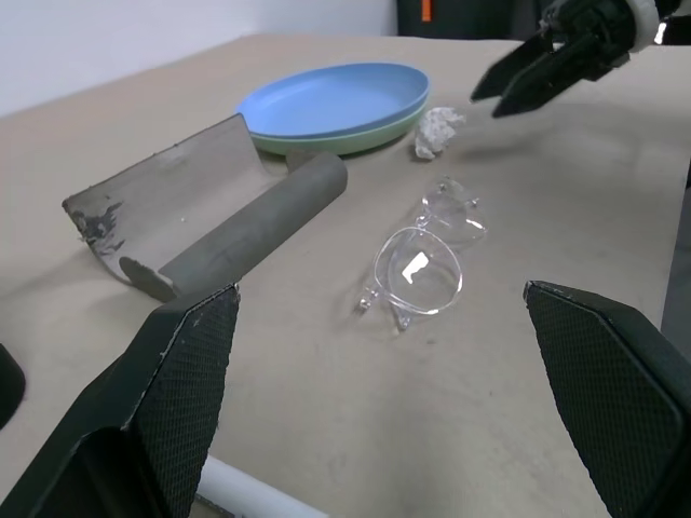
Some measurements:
What's the camera depth reading for pixel (194, 353)? No need to be exact. 3 inches
Depth to the green plate at (357, 138), please. No need to be exact. 14 inches
Estimate the distance between the camera and pixel (320, 282). No need to be exact. 9 inches
How far does pixel (208, 379) lie from the point of view of this shot? No need to be exact. 3 inches
depth from camera for pixel (254, 180)
No need to be exact. 13 inches
Answer this for the image: pixel (433, 478) closer to the camera than pixel (173, 277)? Yes or no? Yes
